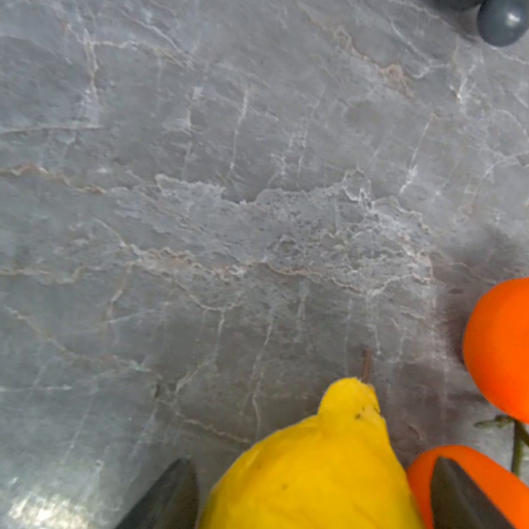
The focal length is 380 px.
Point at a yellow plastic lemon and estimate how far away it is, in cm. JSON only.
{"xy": [310, 518], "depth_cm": 7.6}
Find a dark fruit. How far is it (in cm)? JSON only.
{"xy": [505, 14], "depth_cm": 12.9}
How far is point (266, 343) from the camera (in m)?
0.12
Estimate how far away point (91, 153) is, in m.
0.11
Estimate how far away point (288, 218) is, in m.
0.13
